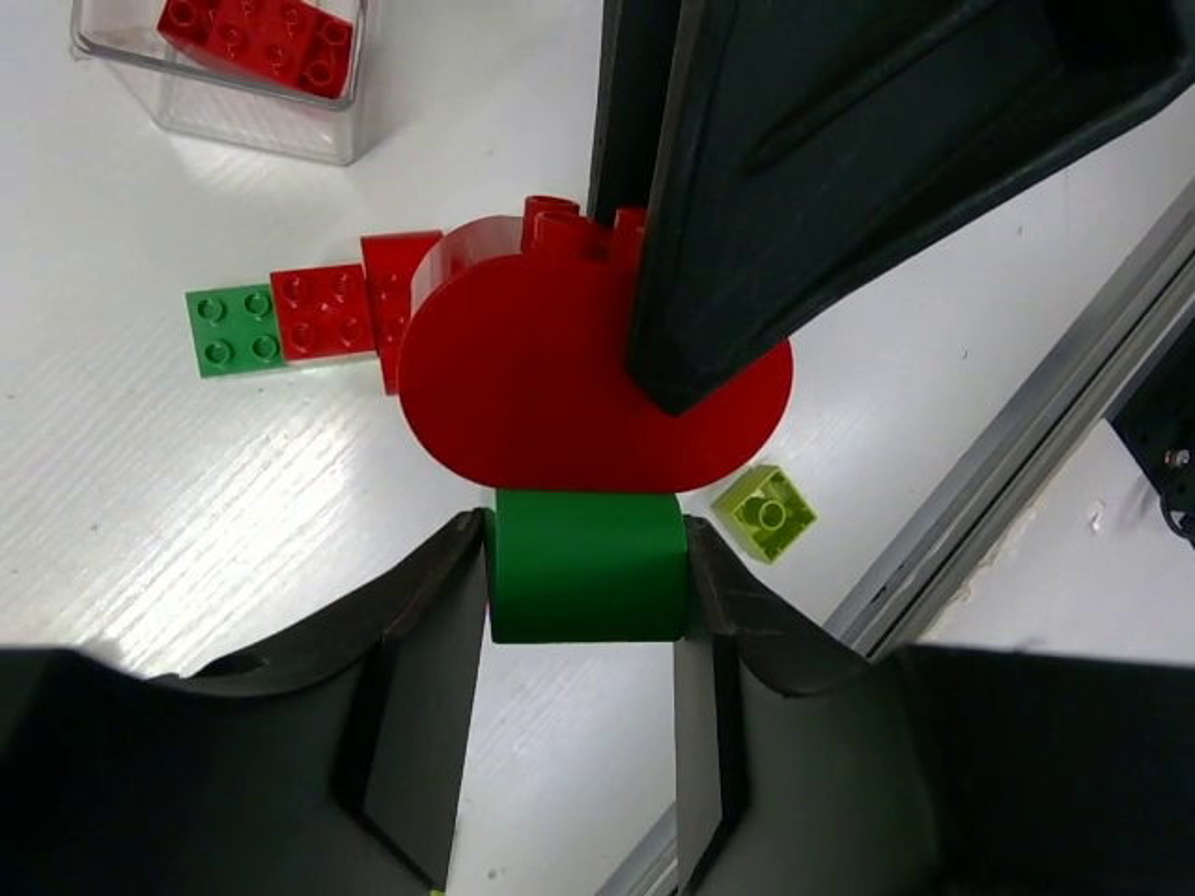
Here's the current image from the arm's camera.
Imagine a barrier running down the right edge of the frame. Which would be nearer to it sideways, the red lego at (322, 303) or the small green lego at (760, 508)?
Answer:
The small green lego.
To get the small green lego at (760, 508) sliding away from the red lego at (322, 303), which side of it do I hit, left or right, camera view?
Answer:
Left.
